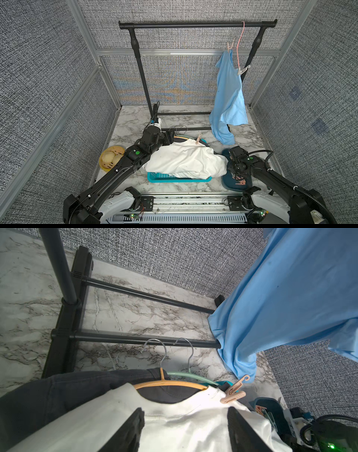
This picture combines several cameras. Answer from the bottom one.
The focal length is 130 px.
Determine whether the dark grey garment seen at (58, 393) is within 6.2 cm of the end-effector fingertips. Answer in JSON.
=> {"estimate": false}
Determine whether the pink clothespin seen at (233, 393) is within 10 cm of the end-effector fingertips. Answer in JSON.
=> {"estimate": false}
